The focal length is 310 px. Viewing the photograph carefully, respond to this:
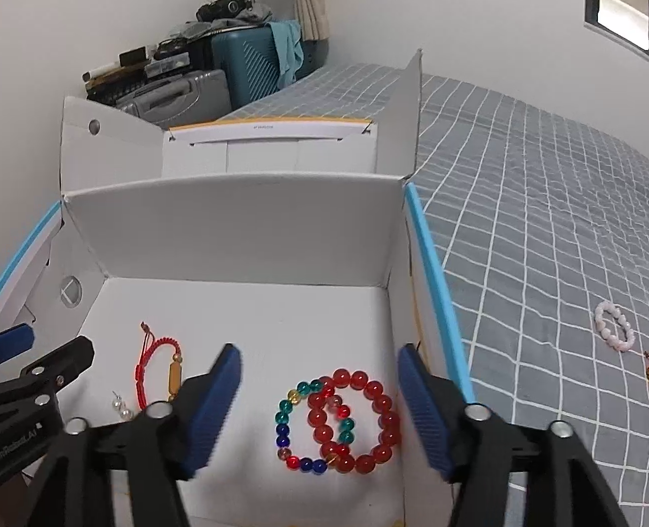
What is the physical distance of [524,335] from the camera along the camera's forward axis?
0.809 ft

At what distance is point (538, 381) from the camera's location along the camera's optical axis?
0.21 metres

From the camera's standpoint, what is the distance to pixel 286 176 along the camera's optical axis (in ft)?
0.72

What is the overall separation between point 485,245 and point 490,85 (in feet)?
2.85

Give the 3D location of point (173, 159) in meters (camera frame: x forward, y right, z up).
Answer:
(0.437, -0.243, 0.170)

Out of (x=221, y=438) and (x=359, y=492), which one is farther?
(x=221, y=438)

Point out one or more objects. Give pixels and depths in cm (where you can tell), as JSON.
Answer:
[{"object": "red bead bracelet", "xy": [358, 421]}, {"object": "grey checked bedspread", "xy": [565, 249], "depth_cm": 34.7}, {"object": "pearl earring", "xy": [121, 407], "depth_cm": 19.9}, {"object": "red cord bracelet", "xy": [159, 371]}, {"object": "multicoloured bead bracelet", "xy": [289, 423]}, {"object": "open white box", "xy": [234, 229], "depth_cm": 25.4}]

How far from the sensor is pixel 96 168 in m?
0.28

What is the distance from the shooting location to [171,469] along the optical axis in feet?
0.18

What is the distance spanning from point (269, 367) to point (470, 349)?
0.17m

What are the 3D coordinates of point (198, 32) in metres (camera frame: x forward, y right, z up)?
(0.690, -0.384, 0.715)

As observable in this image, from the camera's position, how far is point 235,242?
0.26 m

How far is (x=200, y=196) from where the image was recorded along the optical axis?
0.760ft

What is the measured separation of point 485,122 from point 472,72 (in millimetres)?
331

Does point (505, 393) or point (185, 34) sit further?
point (185, 34)

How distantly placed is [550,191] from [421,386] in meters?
0.59

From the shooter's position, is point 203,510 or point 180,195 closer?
point 203,510

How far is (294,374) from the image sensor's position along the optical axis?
230 mm
